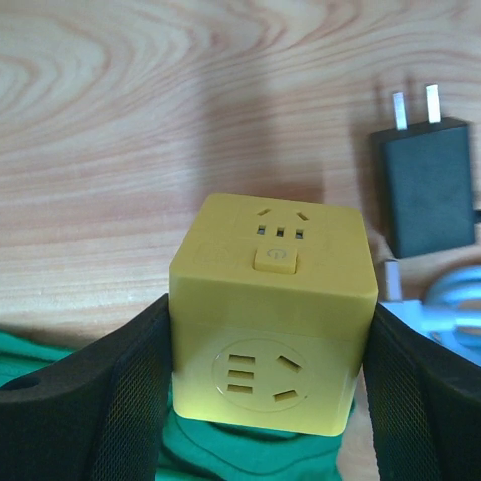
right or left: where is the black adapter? Right
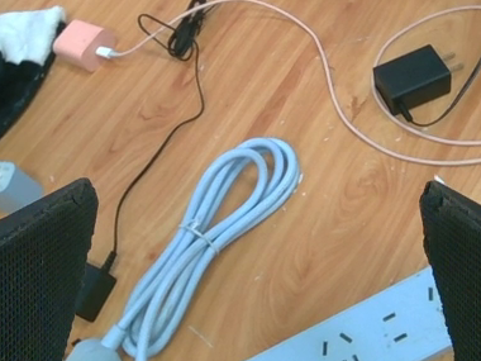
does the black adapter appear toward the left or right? Right
